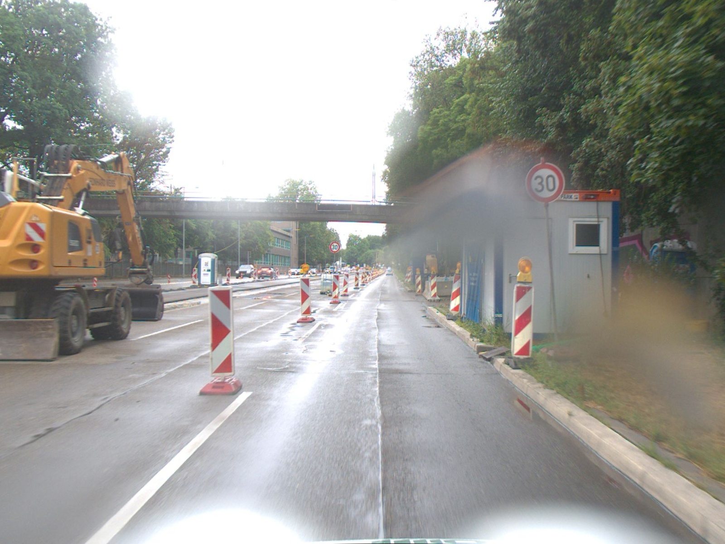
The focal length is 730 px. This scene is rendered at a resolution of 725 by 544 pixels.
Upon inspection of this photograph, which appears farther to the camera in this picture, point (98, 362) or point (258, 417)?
point (98, 362)

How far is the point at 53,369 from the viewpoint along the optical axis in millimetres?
11068

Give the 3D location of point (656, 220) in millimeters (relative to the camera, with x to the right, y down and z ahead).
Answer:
(6249, -1047, 15324)

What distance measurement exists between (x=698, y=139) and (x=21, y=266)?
10219mm

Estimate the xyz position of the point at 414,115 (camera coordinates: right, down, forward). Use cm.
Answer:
(486, -1393, 6818)

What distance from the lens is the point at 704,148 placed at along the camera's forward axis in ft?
33.3

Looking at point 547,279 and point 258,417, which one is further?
point 547,279

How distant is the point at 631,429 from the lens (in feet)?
21.0

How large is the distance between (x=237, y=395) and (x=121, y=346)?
6.07 meters

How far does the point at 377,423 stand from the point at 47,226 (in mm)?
7176

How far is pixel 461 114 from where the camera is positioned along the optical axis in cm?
6283

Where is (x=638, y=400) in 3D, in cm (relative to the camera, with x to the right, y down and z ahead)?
(298, 132, 781)

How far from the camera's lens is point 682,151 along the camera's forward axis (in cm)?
1013

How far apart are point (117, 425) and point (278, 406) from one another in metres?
1.76

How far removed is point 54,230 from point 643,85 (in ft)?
29.7

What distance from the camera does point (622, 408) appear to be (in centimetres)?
727

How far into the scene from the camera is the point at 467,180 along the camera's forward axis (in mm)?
35545

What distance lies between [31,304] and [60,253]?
1.12m

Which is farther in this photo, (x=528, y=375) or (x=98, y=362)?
(x=98, y=362)

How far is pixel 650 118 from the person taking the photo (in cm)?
915

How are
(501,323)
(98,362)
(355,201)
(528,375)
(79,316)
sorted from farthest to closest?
(355,201)
(501,323)
(79,316)
(98,362)
(528,375)

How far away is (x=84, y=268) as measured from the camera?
1329 cm

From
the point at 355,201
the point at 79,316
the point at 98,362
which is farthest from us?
the point at 355,201
